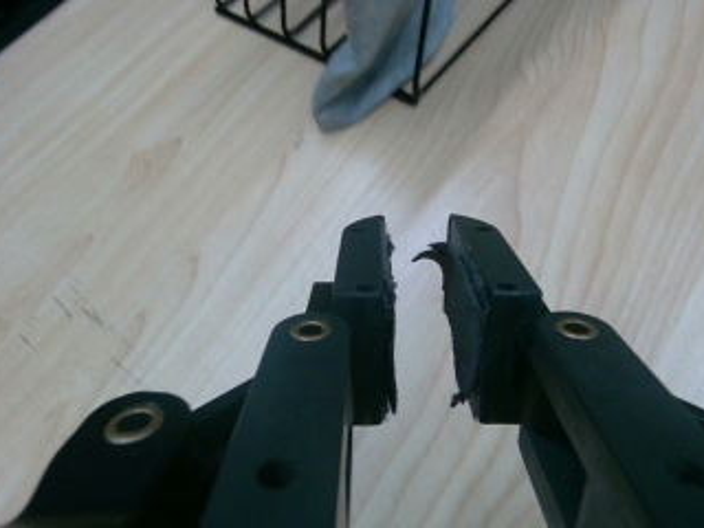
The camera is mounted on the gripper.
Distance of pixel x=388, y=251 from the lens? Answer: 4.1 in
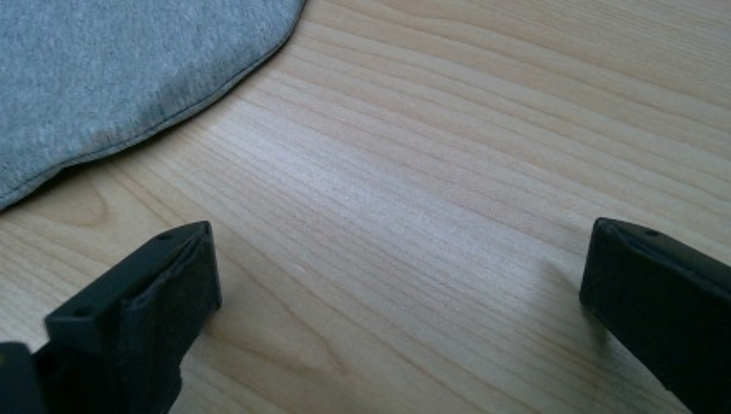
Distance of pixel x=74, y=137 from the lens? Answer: 4.5 in
